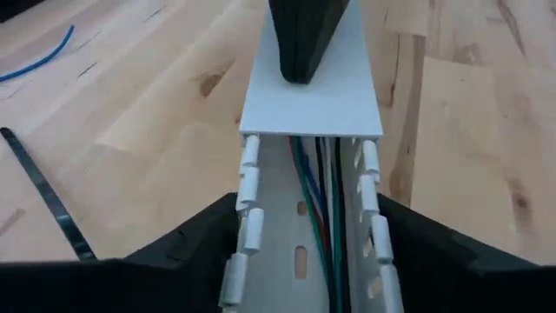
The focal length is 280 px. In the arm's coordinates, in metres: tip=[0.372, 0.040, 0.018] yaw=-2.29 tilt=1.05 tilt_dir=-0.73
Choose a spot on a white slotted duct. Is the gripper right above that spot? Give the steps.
White slotted duct: pixel (248, 188)
Spot straight below the gripper: (303, 228)
Offset right in the image ≈ -0.020 m
Offset up in the image ≈ -0.007 m (as if seen from straight overhead; perspective puts the point's pixel above the landing spot)
Image right, in the arm's axes = (cos(yaw), sin(yaw)) = (cos(-2.29), sin(-2.29)) = (-0.659, -0.752)
Image up, in the arm's axes = (-sin(yaw), cos(yaw)) = (0.752, -0.659)
Move = offset right * image right + offset up * image up = -0.020 * (-0.659, -0.752) + (-0.007) * (0.752, -0.659) = (0.008, 0.020) m
New position = tip + move = (0.372, 0.040) + (0.008, 0.020) = (0.380, 0.060) m
Length of the move = sqrt(0.008^2 + 0.020^2) = 0.022 m
Lined up (within 0.02 m)? 0.022 >= 0.02, so no
